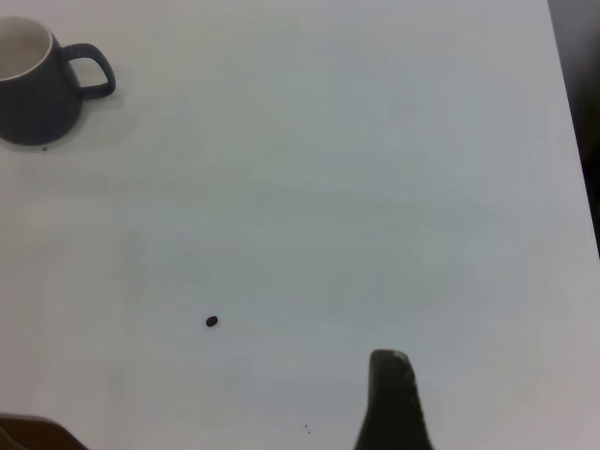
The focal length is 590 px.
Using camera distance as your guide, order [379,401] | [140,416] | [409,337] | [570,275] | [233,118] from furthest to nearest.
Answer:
1. [233,118]
2. [570,275]
3. [409,337]
4. [140,416]
5. [379,401]

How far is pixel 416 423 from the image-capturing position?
94 mm

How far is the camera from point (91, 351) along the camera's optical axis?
0.47 meters

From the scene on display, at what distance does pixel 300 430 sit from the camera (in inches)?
17.51

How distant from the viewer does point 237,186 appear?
54.7cm

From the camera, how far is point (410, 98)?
0.61 meters

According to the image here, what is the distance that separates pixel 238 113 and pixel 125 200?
0.468 feet

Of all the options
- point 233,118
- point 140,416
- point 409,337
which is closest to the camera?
point 140,416

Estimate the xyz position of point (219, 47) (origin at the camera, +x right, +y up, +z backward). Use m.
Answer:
(-0.085, 0.189, -0.631)

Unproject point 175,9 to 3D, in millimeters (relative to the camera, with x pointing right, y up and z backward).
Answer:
(-138, 239, -655)

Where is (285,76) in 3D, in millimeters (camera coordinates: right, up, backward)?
(-15, 155, -615)

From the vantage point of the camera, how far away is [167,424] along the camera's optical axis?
44.2cm

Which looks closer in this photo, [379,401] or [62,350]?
[379,401]

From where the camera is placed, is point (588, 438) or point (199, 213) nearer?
point (588, 438)

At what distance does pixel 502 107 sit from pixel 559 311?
0.725 feet

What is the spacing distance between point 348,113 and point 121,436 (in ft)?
1.19

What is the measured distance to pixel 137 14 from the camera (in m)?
0.65

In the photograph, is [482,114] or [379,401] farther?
[482,114]

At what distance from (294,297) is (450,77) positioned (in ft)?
0.99

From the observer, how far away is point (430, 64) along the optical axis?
2.076 ft

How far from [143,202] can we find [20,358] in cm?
16.4

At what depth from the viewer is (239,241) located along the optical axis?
1.704 ft

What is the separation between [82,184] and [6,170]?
0.07 meters
